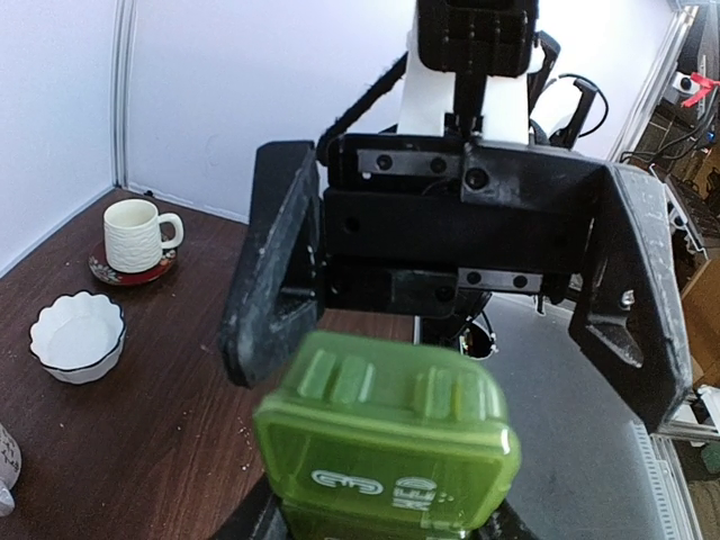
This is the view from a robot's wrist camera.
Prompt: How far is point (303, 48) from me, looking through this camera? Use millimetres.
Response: 590 millimetres.

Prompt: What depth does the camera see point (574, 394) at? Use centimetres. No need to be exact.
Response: 60 centimetres.

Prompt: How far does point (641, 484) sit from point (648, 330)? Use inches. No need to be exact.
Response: 26 inches.

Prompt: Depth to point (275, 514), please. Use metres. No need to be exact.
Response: 0.07 metres.

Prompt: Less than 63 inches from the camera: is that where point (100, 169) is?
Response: Yes.

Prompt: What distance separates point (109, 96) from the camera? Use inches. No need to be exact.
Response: 24 inches.

